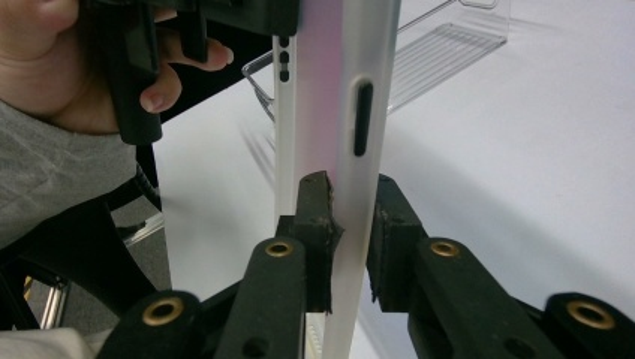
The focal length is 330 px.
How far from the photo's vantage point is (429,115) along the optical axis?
293 mm

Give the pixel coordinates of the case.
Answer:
[340,105]

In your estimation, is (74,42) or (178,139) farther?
(178,139)

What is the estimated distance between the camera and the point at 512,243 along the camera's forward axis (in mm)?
192

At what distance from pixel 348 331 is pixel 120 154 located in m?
0.210

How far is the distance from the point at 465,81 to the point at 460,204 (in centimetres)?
14.7

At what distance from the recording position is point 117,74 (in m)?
0.177

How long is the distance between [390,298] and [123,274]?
479 millimetres

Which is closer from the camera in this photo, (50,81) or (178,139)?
(50,81)

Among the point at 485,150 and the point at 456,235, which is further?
the point at 485,150

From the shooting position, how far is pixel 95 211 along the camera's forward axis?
1.285 ft

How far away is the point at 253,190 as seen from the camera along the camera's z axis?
0.305 metres

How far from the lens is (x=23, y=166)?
0.652 ft

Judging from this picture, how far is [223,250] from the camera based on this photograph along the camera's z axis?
0.872 ft

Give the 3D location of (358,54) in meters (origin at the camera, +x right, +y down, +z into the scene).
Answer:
(0.008, -0.023, 0.061)

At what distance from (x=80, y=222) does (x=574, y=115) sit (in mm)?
500

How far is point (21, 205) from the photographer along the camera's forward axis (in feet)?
0.709

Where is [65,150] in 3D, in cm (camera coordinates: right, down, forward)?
(-15.5, -1.8, 19.8)
